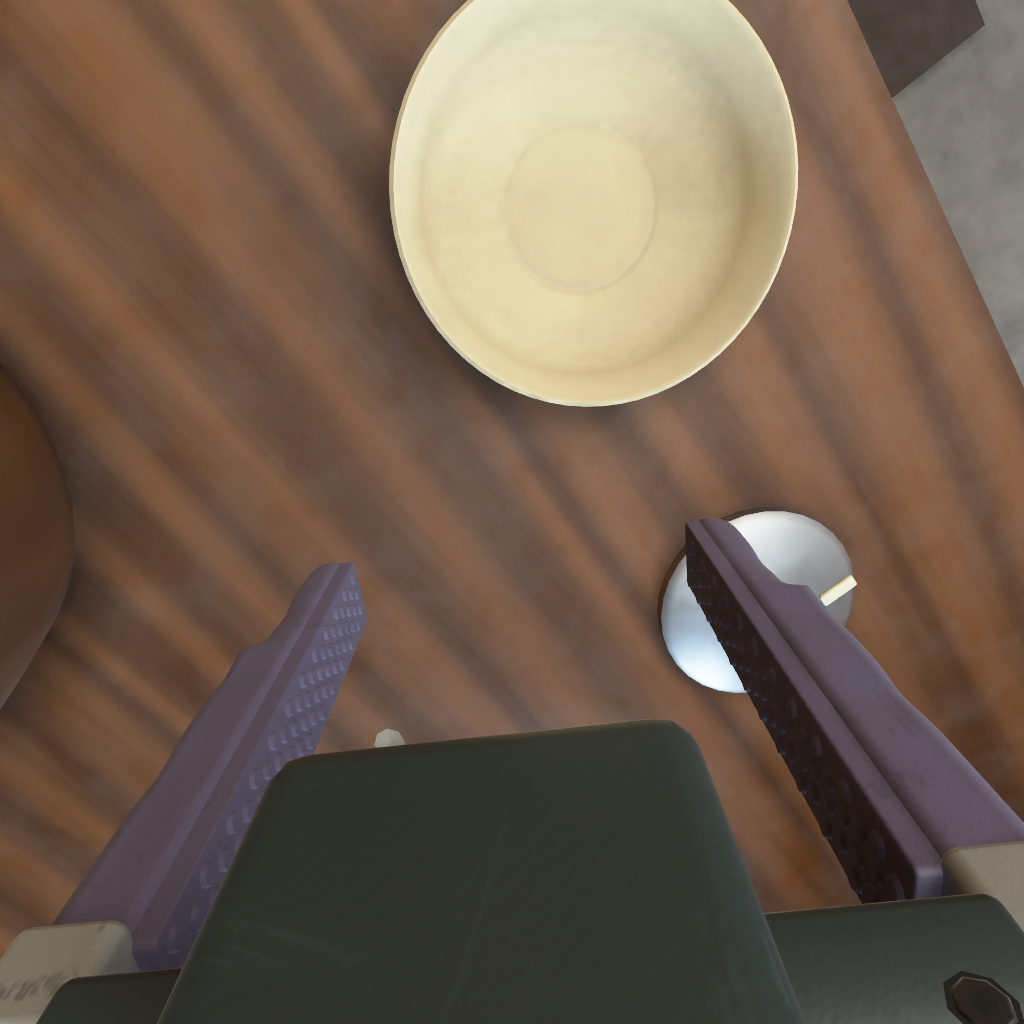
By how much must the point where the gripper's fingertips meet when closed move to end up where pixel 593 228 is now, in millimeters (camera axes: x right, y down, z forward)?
(38, -156, 168)

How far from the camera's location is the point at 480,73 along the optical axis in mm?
297

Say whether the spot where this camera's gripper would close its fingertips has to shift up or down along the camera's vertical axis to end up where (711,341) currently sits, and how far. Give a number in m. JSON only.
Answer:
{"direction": "up", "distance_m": 0.096}

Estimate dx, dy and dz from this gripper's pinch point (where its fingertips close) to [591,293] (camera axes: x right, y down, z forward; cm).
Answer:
(3.8, -12.7, 17.7)

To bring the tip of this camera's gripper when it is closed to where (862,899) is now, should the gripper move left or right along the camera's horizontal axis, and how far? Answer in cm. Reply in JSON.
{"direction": "right", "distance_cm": 4.1}

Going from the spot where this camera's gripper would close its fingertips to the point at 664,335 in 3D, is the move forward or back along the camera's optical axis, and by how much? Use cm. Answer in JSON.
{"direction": "forward", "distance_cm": 17.4}

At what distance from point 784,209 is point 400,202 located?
0.562 feet

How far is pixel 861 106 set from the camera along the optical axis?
33.9 centimetres

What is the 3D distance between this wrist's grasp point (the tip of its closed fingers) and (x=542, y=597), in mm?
242

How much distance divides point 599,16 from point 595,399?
16.4 cm

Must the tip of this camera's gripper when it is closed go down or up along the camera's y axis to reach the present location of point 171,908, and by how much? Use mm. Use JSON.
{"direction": "down", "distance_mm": 31}

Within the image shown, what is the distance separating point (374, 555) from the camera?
0.386 meters

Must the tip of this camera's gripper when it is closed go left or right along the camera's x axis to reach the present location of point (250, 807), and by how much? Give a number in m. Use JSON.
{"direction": "left", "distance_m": 0.040}

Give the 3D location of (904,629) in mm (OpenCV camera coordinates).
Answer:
(258, 77, 444)

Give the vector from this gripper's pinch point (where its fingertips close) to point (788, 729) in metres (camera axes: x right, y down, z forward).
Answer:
(0.040, 0.018, -0.065)

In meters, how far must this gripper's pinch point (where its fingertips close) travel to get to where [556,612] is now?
0.248

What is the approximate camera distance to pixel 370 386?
35.5 cm

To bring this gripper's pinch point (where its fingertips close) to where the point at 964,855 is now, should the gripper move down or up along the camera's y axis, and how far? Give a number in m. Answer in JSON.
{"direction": "down", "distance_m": 0.020}

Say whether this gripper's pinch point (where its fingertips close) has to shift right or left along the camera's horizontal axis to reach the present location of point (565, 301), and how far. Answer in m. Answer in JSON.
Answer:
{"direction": "right", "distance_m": 0.025}

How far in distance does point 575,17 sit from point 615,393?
6.37 inches
